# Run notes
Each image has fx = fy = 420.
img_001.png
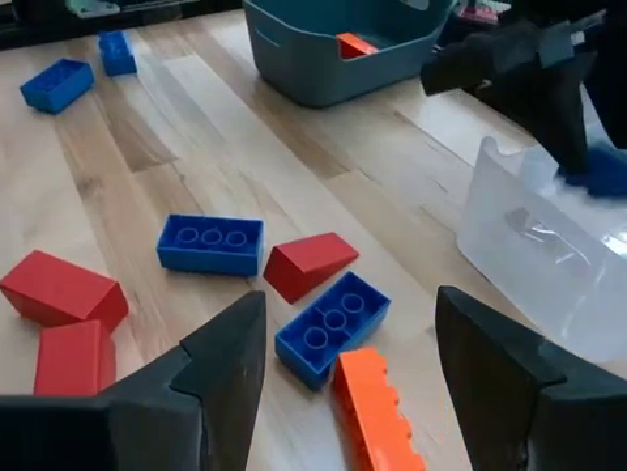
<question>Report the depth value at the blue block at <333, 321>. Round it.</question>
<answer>approx. 24 cm</answer>
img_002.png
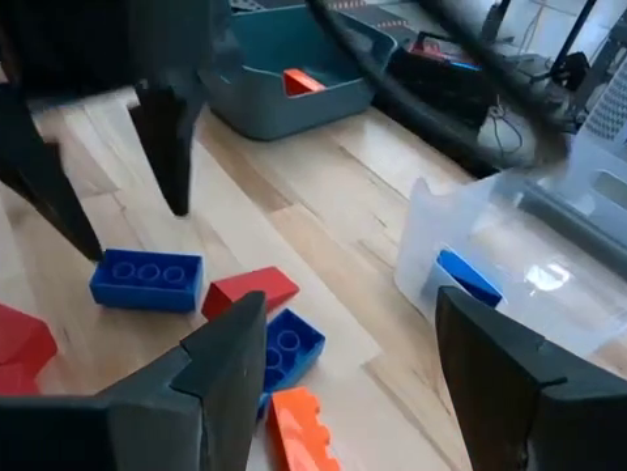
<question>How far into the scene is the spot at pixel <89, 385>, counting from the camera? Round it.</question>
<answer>approx. 23 cm</answer>
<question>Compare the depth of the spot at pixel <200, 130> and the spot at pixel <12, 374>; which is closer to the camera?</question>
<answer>the spot at pixel <12, 374></answer>
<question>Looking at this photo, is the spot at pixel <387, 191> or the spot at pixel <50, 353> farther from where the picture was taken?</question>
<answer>the spot at pixel <387, 191></answer>
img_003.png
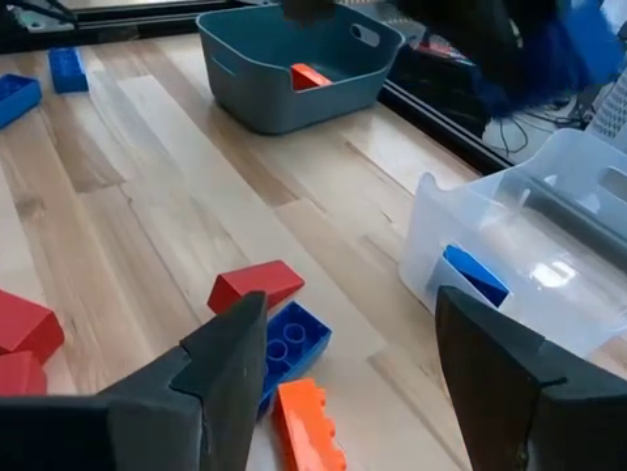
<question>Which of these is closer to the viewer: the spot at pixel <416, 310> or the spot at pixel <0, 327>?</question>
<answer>the spot at pixel <0, 327></answer>
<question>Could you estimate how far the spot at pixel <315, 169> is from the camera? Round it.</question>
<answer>approx. 41 cm</answer>
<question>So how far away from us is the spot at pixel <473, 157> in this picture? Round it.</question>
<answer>approx. 45 cm</answer>
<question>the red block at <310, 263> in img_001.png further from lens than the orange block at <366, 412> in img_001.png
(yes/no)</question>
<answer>yes</answer>
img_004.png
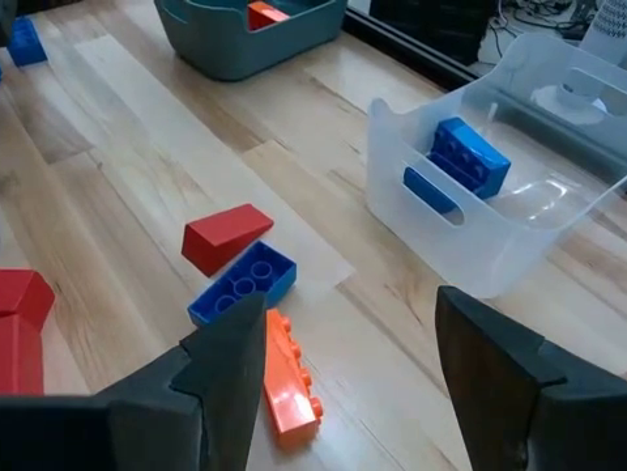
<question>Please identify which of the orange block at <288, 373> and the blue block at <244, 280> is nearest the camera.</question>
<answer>the orange block</answer>
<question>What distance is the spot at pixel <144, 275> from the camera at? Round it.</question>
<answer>approx. 28 cm</answer>
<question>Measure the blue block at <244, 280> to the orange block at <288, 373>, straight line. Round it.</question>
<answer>approx. 7 cm</answer>
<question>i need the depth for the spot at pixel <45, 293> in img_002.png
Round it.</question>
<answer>approx. 27 cm</answer>
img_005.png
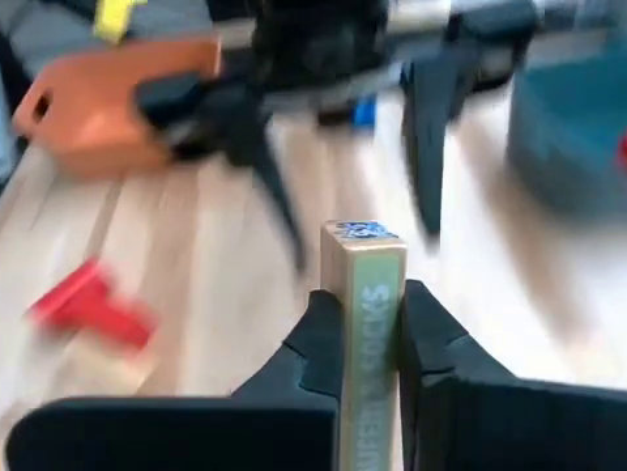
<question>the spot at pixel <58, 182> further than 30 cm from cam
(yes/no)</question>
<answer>yes</answer>
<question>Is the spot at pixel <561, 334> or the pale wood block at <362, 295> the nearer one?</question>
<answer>the pale wood block at <362, 295></answer>
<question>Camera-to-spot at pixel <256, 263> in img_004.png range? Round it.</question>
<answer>approx. 26 cm</answer>
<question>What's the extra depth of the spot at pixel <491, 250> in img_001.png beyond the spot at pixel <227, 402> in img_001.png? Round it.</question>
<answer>approx. 21 cm</answer>
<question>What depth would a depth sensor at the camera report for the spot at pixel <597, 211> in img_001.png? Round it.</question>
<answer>approx. 35 cm</answer>
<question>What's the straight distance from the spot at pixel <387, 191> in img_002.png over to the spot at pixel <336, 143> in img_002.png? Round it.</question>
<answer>approx. 9 cm</answer>
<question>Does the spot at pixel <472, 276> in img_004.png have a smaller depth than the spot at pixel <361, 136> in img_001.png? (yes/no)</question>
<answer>yes</answer>
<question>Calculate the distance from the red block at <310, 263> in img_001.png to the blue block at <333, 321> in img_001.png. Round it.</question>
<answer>approx. 4 cm</answer>
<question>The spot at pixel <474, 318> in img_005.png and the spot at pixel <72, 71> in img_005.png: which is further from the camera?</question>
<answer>the spot at pixel <72, 71> in img_005.png</answer>
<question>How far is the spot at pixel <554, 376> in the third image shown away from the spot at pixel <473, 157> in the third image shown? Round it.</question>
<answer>approx. 42 cm</answer>
